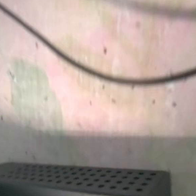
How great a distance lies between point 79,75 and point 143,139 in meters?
0.039

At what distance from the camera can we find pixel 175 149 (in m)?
0.083

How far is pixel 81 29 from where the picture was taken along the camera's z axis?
0.337ft

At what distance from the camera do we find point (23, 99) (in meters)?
0.126

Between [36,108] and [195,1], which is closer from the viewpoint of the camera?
[195,1]

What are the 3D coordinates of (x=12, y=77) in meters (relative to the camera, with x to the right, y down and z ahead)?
(-0.044, -0.008, 0.128)

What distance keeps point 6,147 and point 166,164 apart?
0.097 m

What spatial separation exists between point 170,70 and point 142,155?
1.29 inches

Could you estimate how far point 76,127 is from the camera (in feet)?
0.355

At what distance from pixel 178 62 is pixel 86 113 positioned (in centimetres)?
4.5

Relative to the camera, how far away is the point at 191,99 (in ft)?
0.261

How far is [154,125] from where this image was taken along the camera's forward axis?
0.087 metres

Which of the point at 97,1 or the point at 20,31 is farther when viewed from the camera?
the point at 20,31

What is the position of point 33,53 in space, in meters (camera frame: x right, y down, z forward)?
(-0.031, -0.019, 0.119)

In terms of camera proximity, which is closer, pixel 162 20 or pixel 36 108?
pixel 162 20

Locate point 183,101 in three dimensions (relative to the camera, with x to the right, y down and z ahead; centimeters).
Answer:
(3.1, 0.2, 8.1)

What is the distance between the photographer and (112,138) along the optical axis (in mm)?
98

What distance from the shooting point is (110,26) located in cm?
9.5

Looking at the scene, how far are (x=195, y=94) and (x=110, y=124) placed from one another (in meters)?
0.037

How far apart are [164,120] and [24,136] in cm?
8.0

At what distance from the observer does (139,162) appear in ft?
0.300
